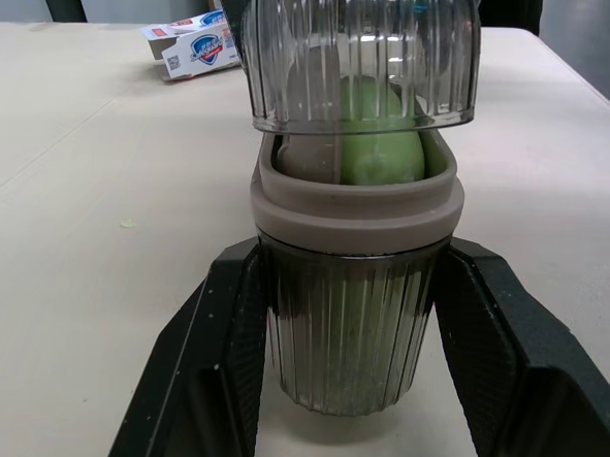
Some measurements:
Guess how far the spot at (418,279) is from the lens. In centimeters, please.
8.3 cm

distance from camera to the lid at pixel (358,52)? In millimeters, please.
69 mm

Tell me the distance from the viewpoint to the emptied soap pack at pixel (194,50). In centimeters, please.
34.6 cm

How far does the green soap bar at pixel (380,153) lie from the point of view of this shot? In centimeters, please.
7.4 cm

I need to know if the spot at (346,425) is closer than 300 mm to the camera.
yes

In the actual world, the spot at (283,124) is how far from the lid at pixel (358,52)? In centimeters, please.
1.8 cm

